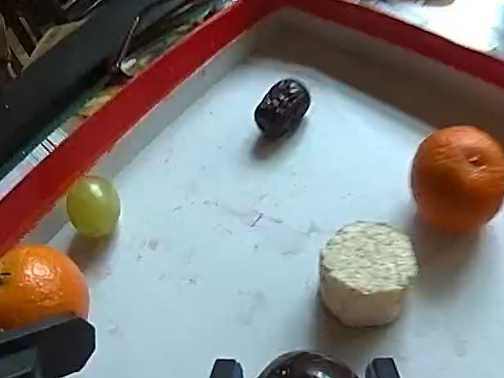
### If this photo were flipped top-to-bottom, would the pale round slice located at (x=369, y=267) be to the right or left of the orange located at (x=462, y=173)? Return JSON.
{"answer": "left"}

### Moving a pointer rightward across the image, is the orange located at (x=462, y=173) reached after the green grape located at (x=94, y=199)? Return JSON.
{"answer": "yes"}

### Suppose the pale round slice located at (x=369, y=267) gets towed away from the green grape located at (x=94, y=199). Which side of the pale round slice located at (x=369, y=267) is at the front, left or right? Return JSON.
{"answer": "right"}

